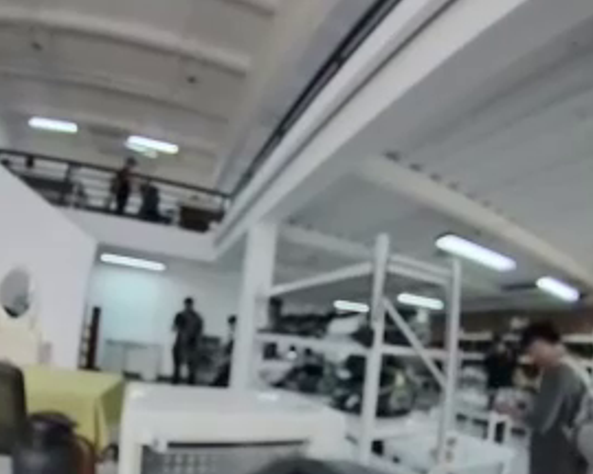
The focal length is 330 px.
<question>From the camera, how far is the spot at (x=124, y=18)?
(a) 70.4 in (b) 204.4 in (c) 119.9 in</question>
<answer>(b)</answer>
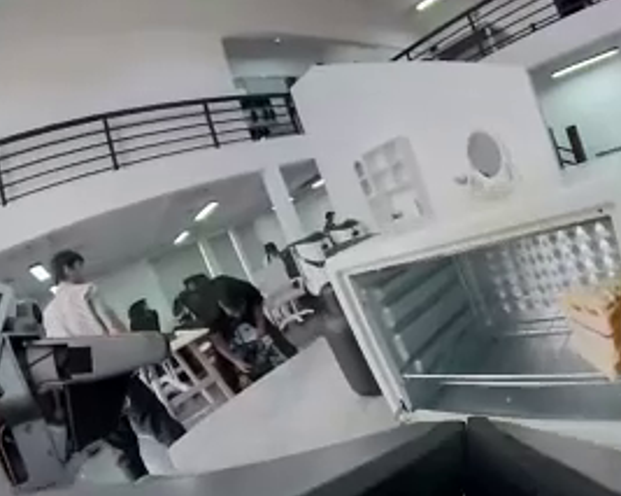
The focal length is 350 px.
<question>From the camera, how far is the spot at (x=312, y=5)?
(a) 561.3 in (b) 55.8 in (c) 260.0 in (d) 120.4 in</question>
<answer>(c)</answer>
